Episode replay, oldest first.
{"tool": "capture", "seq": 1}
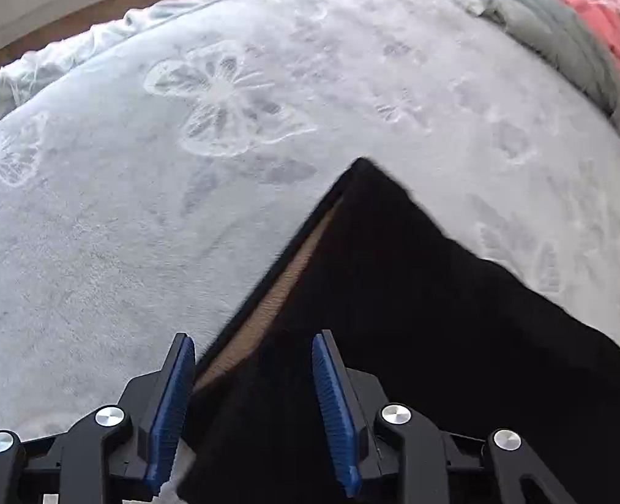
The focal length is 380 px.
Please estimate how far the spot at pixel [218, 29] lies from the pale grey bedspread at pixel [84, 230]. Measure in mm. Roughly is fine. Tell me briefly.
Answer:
About 208 mm, straight-line.
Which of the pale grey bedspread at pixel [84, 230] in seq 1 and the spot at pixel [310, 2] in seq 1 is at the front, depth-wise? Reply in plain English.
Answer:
Should be the pale grey bedspread at pixel [84, 230] in seq 1.
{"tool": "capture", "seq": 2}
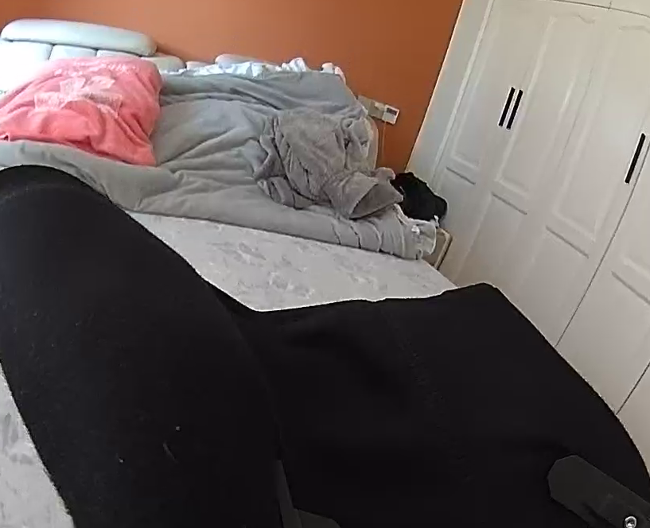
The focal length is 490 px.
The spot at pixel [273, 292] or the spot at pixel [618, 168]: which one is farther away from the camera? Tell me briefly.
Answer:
The spot at pixel [618, 168].
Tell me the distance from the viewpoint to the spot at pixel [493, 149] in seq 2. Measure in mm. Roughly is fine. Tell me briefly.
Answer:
Looks like 2415 mm.
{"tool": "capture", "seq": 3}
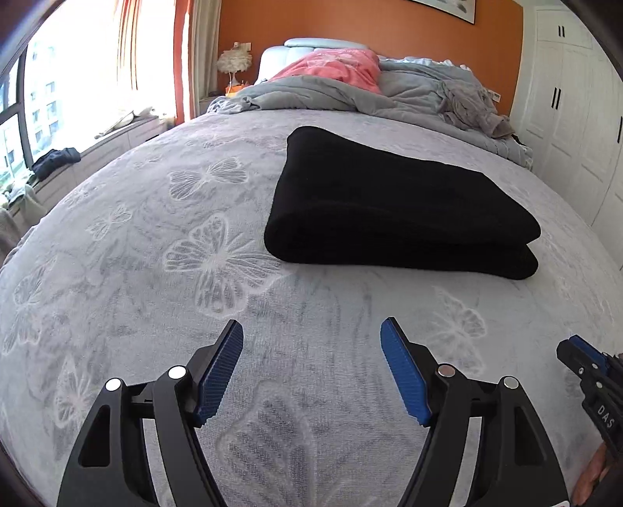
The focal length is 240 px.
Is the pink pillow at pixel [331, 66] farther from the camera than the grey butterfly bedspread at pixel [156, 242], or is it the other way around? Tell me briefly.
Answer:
Looks like the pink pillow.
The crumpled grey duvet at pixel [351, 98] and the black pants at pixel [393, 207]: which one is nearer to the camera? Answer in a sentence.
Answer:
The nearer one is the black pants.
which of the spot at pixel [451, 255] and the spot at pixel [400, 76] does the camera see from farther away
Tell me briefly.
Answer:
The spot at pixel [400, 76], I'd say.
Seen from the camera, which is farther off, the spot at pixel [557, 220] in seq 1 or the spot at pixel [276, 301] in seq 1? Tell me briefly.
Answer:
the spot at pixel [557, 220] in seq 1
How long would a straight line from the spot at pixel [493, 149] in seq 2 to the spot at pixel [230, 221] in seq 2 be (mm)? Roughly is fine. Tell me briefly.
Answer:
Around 1605 mm, point to point.
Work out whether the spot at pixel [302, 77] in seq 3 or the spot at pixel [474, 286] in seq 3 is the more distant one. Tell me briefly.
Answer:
The spot at pixel [302, 77] in seq 3, I'd say.
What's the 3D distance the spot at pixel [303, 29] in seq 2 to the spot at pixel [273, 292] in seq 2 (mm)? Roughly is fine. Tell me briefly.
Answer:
Approximately 1690 mm.
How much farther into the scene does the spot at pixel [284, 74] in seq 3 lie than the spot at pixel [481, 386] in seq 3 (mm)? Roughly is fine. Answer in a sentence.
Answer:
Depth difference is 912 mm.
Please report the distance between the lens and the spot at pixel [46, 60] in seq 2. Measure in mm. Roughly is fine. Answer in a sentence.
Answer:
The depth is 1579 mm.
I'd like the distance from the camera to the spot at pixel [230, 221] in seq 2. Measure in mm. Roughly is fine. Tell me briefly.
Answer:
About 1405 mm from the camera.
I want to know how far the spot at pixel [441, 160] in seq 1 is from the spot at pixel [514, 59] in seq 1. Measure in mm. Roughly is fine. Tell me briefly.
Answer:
Looks like 456 mm.
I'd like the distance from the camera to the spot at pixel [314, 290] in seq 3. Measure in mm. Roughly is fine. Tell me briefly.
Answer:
175 mm from the camera.
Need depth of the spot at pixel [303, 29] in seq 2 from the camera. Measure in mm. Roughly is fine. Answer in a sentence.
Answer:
That's 2238 mm.
